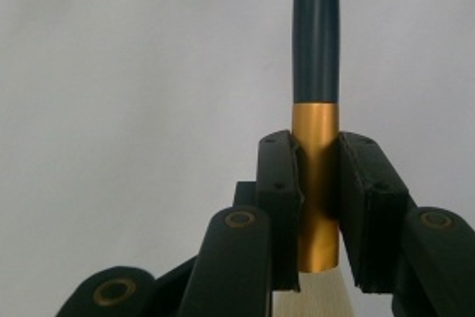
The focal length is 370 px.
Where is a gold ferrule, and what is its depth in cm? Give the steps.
Pixel: (314, 114)
Edge pixels: (315, 104), (315, 272)
Size in the image = 272 - 104 = 168 px
True size ~ 4.1 cm
Distance from the camera = focal length * true size / size in the image = 370 * 4.1 / 168 = 9.0 cm
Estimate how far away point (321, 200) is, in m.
0.090
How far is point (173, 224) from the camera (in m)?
0.193
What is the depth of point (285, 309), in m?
0.093
